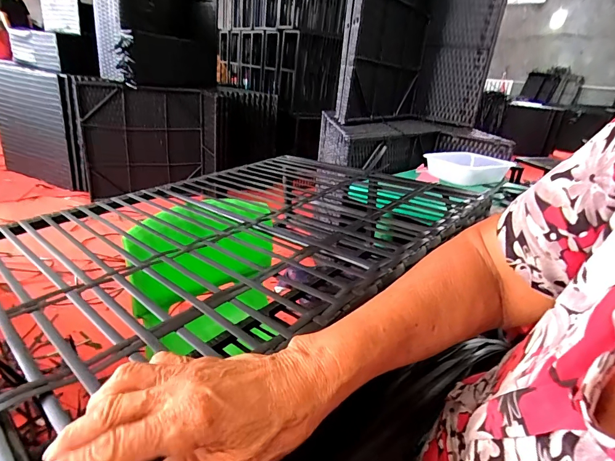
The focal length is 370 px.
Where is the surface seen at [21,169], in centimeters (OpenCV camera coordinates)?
(-178.9, -38.3, 229.7)

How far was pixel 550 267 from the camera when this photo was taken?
0.891ft

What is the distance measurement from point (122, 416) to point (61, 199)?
6.865ft

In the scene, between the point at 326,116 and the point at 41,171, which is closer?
the point at 326,116

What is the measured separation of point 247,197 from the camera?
0.81 m

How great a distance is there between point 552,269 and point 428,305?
9.3 cm

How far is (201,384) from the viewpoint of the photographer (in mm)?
206

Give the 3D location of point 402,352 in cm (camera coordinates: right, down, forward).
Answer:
(6.9, 8.9, 26.8)

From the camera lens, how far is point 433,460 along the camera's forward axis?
0.34 m

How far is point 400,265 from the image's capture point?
411 millimetres

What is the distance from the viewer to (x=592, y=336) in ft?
0.60

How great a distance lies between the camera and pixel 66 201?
192.0 cm

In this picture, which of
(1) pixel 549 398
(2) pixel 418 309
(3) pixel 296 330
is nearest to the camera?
(1) pixel 549 398

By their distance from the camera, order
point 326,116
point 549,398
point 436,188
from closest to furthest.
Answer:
point 549,398
point 436,188
point 326,116

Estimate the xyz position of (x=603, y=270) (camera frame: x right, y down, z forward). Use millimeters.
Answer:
(171, 23, 212)

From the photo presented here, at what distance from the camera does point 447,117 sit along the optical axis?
5.436 ft

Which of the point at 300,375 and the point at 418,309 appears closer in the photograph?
the point at 300,375

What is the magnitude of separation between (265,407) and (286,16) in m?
2.73

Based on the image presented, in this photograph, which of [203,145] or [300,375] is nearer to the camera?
[300,375]

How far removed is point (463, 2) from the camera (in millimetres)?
1417

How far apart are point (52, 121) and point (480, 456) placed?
233.1 cm

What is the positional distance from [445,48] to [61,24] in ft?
6.97

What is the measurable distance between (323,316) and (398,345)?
0.08 meters
